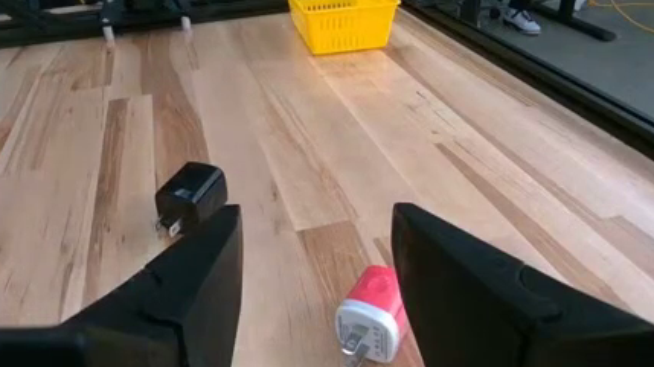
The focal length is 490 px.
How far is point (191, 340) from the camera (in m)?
0.06
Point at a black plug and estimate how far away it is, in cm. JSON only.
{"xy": [189, 197], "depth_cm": 30.9}
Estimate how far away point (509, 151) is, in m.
0.39
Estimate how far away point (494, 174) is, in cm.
36.4
